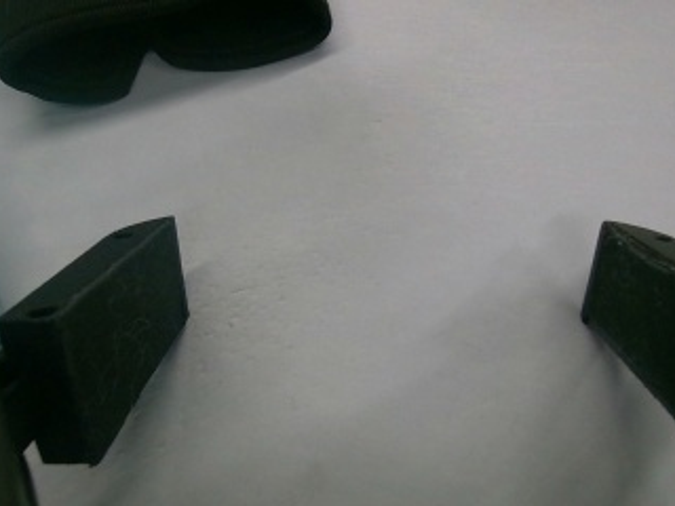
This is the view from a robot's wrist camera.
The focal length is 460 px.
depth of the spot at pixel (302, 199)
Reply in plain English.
Somewhere near 11.1 cm.
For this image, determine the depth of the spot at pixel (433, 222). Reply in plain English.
Maybe 10.8 cm.
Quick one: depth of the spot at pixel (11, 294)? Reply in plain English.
About 10.2 cm from the camera.
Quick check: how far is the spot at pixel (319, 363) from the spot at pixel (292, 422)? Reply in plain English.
I get 1.3 cm.
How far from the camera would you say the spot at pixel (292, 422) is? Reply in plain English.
9.0 cm from the camera.
